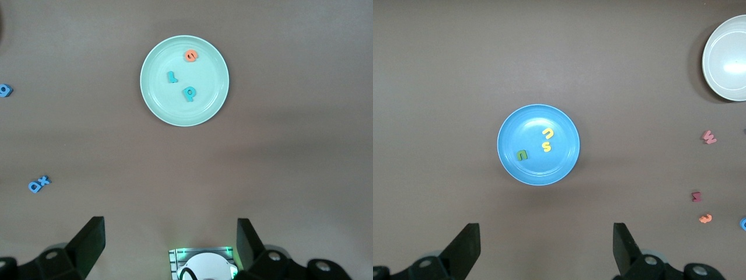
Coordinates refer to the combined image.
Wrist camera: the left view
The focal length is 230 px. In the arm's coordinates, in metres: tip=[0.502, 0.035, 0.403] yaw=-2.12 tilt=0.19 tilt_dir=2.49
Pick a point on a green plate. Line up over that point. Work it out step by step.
Green plate: at (205, 111)
Spot straight below the gripper: (184, 116)
Gap right in the picture ≈ 0.050 m
Gap up in the picture ≈ 0.013 m
Picture right, in the arm's axes = (cos(yaw), sin(yaw)) = (cos(-2.12), sin(-2.12)) = (-0.522, -0.853)
Picture up, in the arm's axes = (-sin(yaw), cos(yaw)) = (0.853, -0.522)
Move = gap right * picture right + gap up * picture up = 0.050 * (-0.522, -0.853) + 0.013 * (0.853, -0.522) = (-0.015, -0.049) m
New position = tip + move = (0.502, 0.035) + (-0.015, -0.049) = (0.487, -0.014) m
Length of the move = sqrt((-0.015)^2 + (-0.049)^2) = 0.051 m
Lined up before moving (within 0.02 m)? 0.051 >= 0.02, so no
